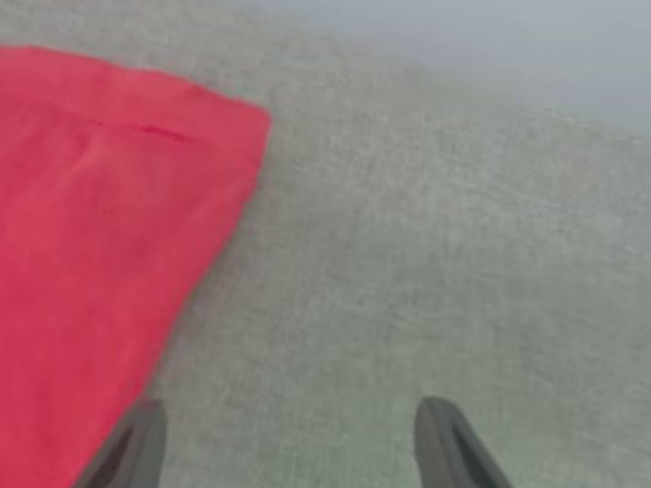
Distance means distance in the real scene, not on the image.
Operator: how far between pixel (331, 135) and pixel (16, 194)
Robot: 10.3 cm.
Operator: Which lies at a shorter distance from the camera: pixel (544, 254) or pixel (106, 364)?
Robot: Pixel (106, 364).
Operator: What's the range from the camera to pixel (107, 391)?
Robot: 17.3 cm.
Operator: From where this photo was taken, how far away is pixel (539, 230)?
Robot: 21.5 cm.
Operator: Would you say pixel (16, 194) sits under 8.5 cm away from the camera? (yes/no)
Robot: No.
